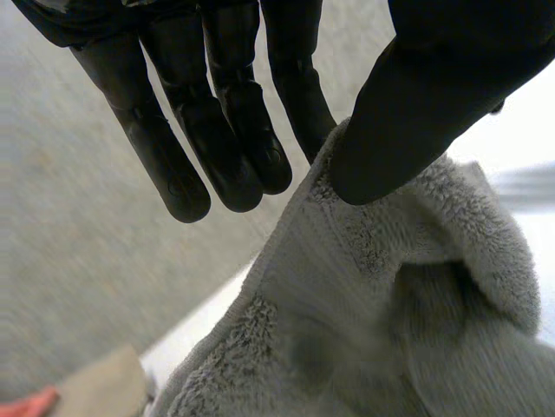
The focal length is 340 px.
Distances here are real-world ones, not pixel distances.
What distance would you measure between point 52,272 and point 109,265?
0.096 metres

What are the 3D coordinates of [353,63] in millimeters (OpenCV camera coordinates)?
(185, -364, 837)

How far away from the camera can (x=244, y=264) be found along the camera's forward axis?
758 millimetres

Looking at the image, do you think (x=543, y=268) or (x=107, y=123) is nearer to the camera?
(x=543, y=268)

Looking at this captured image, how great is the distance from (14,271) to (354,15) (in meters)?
0.909

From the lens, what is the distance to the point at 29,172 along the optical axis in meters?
0.596

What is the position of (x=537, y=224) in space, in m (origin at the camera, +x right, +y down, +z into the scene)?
(0.266, 0.014, 0.347)

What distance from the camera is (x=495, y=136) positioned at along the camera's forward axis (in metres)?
0.558

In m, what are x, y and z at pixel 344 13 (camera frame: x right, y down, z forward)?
(0.161, -0.480, 0.819)

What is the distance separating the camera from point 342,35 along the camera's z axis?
0.821 metres

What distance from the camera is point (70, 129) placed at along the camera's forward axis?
61.7cm

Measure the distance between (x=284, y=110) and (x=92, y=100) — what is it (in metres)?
0.387

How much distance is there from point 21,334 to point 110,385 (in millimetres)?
313

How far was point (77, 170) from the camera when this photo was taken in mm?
625

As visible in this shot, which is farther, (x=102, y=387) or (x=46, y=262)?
(x=46, y=262)

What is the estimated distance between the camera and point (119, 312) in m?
0.666

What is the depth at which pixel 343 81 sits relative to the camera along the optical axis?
2.719 feet

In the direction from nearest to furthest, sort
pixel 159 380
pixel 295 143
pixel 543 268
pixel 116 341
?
pixel 543 268, pixel 159 380, pixel 116 341, pixel 295 143

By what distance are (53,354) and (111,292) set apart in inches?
5.75

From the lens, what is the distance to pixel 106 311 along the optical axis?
0.657 meters

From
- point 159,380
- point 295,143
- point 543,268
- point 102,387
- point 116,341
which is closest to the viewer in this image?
point 543,268

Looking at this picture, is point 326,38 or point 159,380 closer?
point 159,380

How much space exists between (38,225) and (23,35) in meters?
0.329
